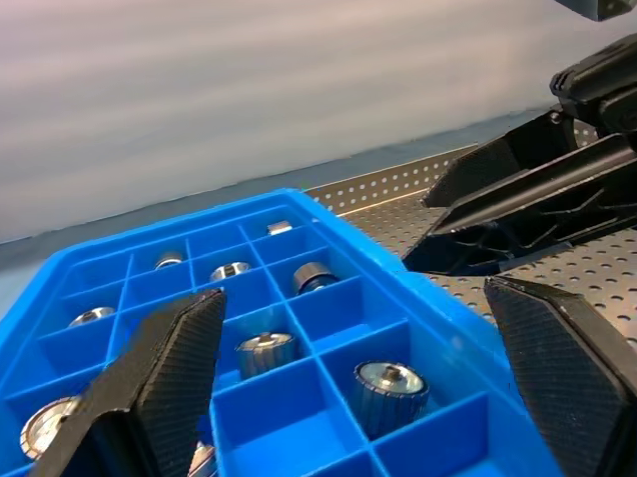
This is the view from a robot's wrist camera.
Which is nearest the camera out of point 344,204 and point 546,350?
(1) point 546,350 (2) point 344,204
1
i need the depth for point 302,340
(1) 40.7 centimetres (2) 20.6 centimetres
2
Distance between point 546,350 and point 599,422 please
1.7 centimetres
Distance of point 330,309 from the lens?
(1) 38.5 centimetres (2) 24.3 centimetres
2
How far off is point 11,393 from whoever took this picture?
(1) 18.6 centimetres (2) 10.3 centimetres
1
Please report the distance between the lens and point 599,422.
(1) 6.2 centimetres (2) 2.5 centimetres (3) 3.9 centimetres
1
Please determine how far apart point 617,49 and point 302,340 are.
(1) 10.5 centimetres (2) 17.2 centimetres (3) 6.4 centimetres
2
